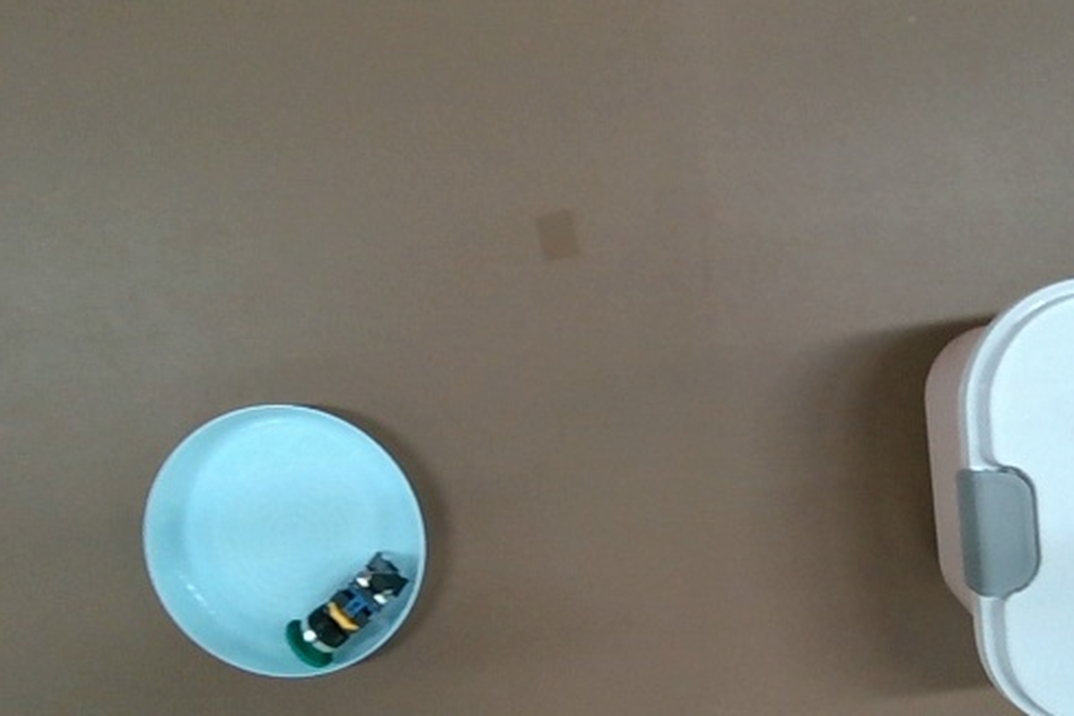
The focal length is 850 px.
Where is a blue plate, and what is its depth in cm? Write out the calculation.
Pixel: (274, 500)
Endpoints: (145, 540), (425, 540)
Span in pixels = 425 - 145 = 280 px
True span: about 18.7 cm
Distance from the camera = focal length * true span / span in pixels = 850 * 18.7 / 280 = 56.8 cm
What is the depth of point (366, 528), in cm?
57.4
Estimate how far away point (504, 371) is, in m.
0.565
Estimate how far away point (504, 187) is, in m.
0.550
